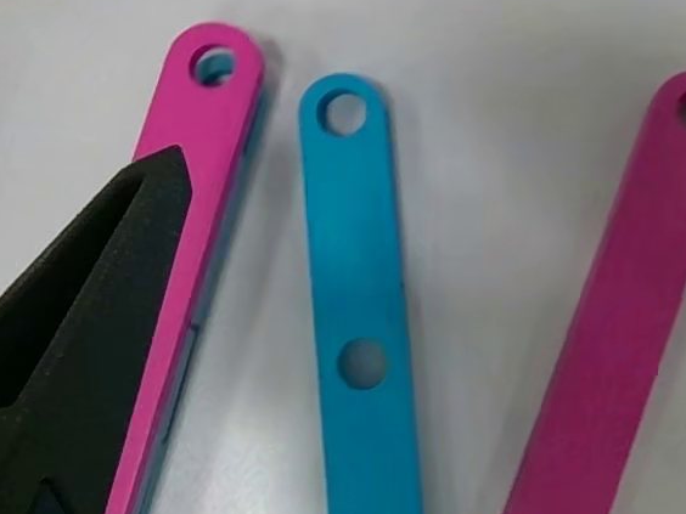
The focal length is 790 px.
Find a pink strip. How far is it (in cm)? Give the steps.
Position in the image: (620, 338)
Edges: (565, 337), (659, 369)
Span in pixels = sqrt((659 - 565)^2 + (369 - 337)^2) = 99 px
Real span: about 1.9 cm
Distance from the camera = focal length * real span / span in pixels = 790 * 1.9 / 99 = 15.2 cm
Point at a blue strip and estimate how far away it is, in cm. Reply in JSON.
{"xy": [356, 338], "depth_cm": 15.5}
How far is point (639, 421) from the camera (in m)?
0.151
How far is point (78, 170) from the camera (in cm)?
16.8
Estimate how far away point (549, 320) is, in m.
0.161
